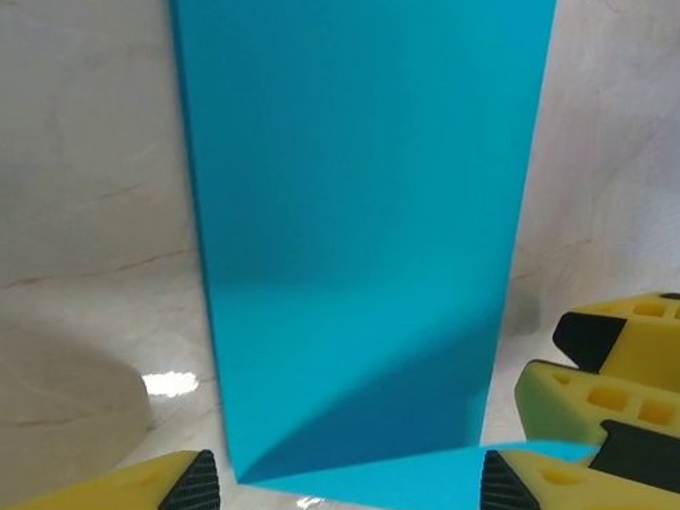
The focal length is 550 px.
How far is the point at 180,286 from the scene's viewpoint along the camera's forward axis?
0.091 m

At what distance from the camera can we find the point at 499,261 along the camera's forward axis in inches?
6.23

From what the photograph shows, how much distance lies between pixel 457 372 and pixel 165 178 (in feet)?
0.363

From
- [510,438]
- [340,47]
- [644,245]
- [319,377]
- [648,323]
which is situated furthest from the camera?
[644,245]

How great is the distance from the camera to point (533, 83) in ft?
0.468

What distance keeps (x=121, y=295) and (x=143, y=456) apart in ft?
0.105

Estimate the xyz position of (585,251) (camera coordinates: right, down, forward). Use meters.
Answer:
(0.093, -0.001, 0.205)

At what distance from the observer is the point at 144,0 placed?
0.074 metres

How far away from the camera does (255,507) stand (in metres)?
0.121

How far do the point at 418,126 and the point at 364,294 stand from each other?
0.127ft

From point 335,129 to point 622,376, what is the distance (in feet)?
0.483

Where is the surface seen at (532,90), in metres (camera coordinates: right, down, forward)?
(0.051, -0.043, 0.143)

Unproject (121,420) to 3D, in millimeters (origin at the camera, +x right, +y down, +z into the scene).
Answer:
(-37, 28, 91)

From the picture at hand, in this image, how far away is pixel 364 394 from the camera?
13.5cm

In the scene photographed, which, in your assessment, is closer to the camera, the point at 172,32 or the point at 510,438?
the point at 172,32

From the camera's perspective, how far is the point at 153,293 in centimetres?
8.8

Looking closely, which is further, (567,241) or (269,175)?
(567,241)

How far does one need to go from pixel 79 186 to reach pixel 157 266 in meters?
0.018

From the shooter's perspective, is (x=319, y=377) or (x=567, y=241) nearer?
(x=319, y=377)

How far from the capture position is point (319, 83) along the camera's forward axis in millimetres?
97

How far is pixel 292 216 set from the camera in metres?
0.102

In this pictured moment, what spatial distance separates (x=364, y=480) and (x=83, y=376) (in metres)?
0.090

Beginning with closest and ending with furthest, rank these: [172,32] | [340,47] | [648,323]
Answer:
[172,32] < [340,47] < [648,323]
